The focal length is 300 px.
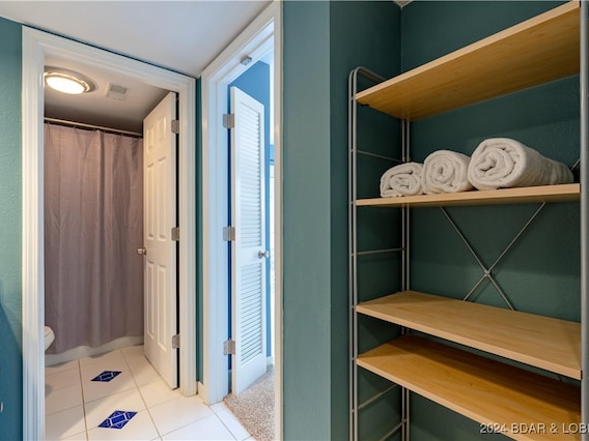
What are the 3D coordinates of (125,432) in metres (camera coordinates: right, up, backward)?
(-0.93, -1.18, -1.67)

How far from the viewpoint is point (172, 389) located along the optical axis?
6.85ft

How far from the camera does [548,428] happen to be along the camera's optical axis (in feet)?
2.41

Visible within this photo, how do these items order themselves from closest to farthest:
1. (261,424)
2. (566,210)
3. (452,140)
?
(566,210) < (452,140) < (261,424)

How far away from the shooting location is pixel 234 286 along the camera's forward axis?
6.40 ft

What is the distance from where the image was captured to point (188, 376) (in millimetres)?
2024

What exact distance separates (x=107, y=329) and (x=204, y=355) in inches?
52.5

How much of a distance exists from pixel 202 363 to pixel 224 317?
37 centimetres

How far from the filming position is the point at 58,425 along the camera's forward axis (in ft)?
5.64

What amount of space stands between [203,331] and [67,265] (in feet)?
4.88

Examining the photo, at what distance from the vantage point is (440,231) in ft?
4.17

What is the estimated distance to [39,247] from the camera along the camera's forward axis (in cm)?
151

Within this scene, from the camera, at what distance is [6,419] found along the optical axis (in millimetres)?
1398

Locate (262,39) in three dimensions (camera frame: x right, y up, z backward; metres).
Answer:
(-0.16, 0.90, -1.48)

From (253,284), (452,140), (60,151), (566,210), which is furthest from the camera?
(60,151)

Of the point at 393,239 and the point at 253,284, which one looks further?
the point at 253,284

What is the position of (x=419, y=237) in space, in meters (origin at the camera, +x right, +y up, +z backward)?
(0.56, -0.08, -1.34)

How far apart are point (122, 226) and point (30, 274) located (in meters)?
1.40

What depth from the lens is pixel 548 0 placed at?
99 cm

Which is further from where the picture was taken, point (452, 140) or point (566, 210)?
point (452, 140)

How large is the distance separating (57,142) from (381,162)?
2.65 meters

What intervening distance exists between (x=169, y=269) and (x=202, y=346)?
57cm
